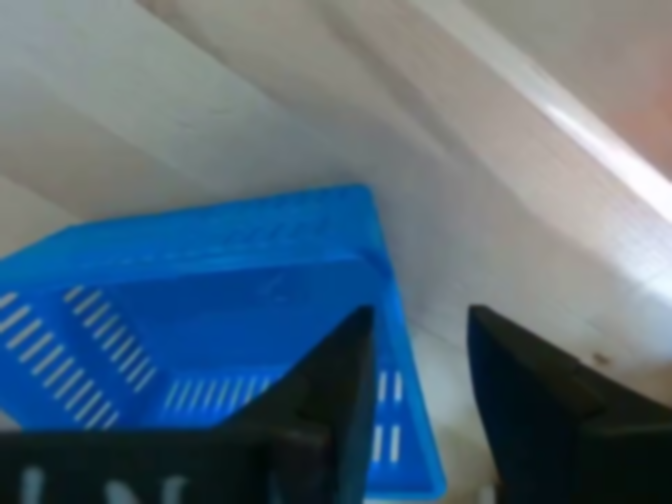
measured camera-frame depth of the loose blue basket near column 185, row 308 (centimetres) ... 20
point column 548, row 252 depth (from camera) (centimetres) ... 15
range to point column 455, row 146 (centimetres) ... 14
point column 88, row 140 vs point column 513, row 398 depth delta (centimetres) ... 9
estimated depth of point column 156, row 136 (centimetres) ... 16
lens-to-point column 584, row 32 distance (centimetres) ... 11
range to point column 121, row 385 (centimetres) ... 21
